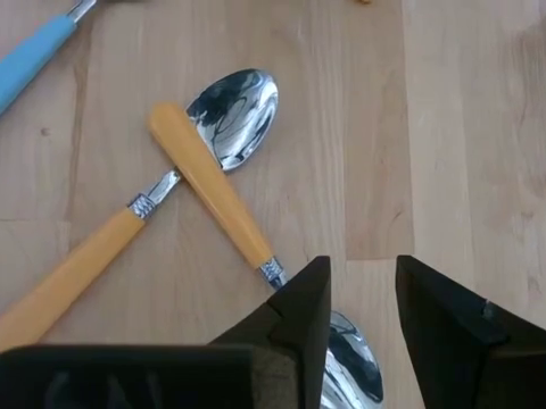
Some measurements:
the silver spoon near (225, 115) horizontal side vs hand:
left
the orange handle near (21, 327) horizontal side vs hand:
left
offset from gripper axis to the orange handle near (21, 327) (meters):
0.143 to the left, 0.049 down
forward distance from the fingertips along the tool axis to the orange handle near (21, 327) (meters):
0.033
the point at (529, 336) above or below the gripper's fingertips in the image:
below
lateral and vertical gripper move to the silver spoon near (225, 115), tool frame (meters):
0.063 to the left, 0.033 up
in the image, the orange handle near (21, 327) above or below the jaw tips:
below
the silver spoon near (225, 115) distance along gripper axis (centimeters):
9.6
